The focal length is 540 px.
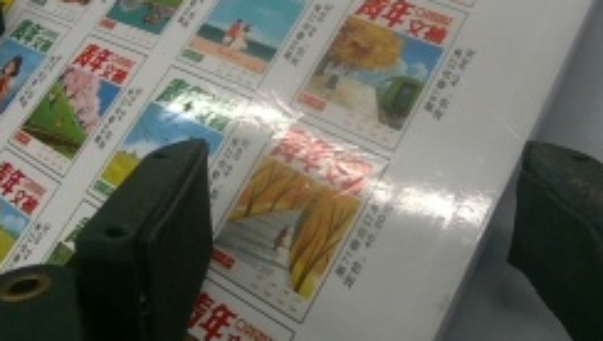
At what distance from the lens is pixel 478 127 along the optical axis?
0.086m

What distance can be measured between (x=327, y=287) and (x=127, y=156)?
0.182ft

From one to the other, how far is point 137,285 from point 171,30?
0.088 m

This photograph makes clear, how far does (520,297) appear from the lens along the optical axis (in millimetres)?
118

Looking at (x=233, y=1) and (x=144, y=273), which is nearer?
(x=144, y=273)

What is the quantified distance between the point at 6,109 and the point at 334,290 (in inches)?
4.37

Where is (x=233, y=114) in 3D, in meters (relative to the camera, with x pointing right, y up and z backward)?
(-0.014, 0.011, -0.109)

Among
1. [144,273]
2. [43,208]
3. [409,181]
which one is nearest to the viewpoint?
[144,273]

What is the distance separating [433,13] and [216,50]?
0.055m

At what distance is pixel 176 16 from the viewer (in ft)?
0.451

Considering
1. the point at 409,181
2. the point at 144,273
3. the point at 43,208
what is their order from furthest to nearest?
the point at 43,208
the point at 409,181
the point at 144,273

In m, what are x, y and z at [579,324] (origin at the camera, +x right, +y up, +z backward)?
(0.038, -0.021, -0.072)

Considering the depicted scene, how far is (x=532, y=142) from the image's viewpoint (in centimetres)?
8.5

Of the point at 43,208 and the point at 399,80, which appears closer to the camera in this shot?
the point at 399,80

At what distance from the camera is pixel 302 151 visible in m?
0.094

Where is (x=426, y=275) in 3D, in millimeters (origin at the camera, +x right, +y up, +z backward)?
(19, -16, -81)

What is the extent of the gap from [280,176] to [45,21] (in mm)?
101

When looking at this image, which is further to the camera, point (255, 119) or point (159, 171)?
point (255, 119)

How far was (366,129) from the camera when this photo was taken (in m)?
0.092

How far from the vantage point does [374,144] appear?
0.090 metres

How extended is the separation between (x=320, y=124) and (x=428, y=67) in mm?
21

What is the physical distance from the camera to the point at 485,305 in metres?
0.120

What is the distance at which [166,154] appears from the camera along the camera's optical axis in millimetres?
89
